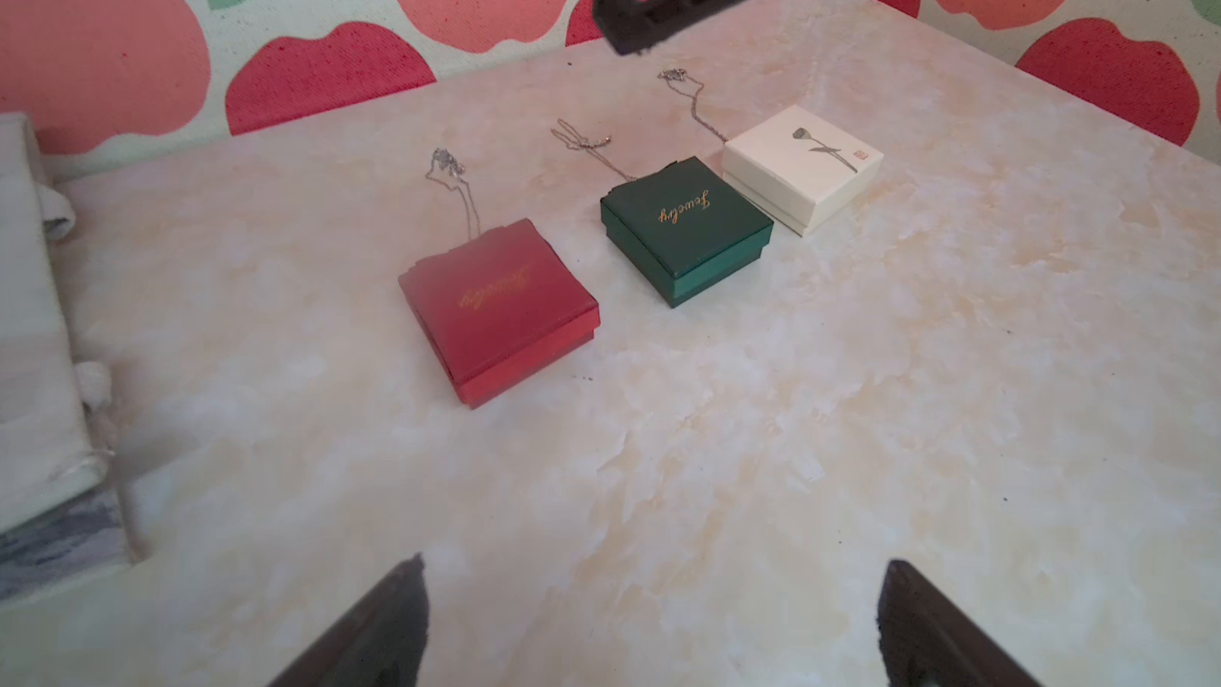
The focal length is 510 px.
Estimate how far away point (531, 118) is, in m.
0.47
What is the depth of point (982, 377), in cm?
31.0
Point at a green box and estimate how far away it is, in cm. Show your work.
Position in the image: (689, 230)
Endpoints: (644, 177), (730, 273)
Span in the image = sqrt((730 - 644)**2 + (273 - 177)**2) = 129 px
True span ~ 8.9 cm
Distance from the camera = focal length * true span / span in the image = 510 * 8.9 / 129 = 35.2 cm
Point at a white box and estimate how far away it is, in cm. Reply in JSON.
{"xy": [800, 166], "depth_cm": 37.8}
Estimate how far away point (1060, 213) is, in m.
0.41
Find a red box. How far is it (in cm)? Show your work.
Position in the image: (501, 306)
Endpoints: (431, 344), (564, 265)
Span in the image = sqrt((564 - 431)**2 + (344 - 265)**2) = 155 px
True span ~ 8.3 cm
Distance from the camera = focal length * true span / span in the image = 510 * 8.3 / 155 = 27.3 cm
